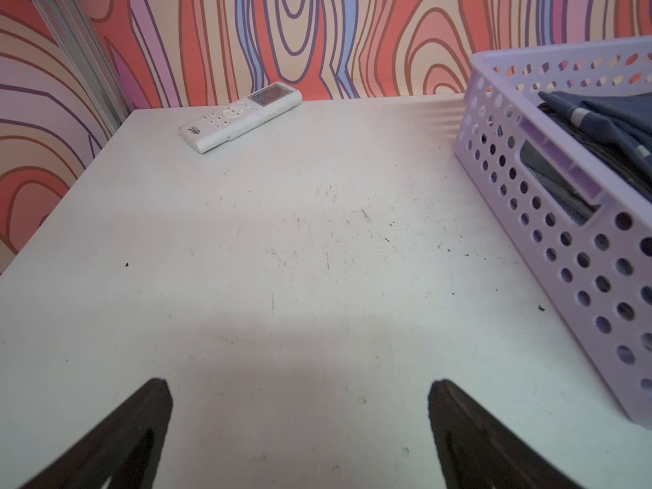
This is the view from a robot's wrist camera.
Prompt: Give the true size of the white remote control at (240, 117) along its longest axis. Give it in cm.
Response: 15.6

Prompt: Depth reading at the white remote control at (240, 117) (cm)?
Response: 33.4

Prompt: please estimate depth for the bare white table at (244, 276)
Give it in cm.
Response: 21.3

